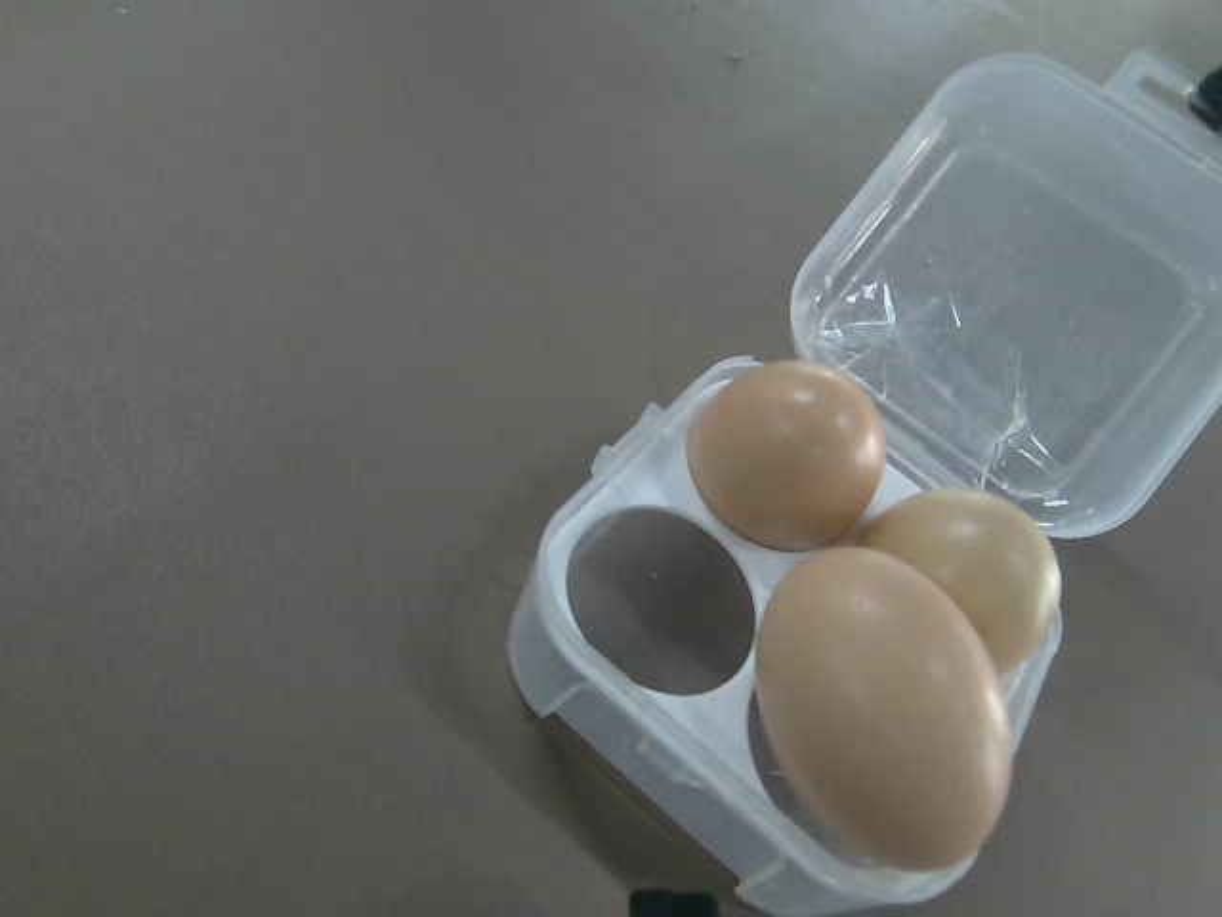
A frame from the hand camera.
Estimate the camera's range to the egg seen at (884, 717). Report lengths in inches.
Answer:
5.7
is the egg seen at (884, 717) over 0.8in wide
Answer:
Yep.
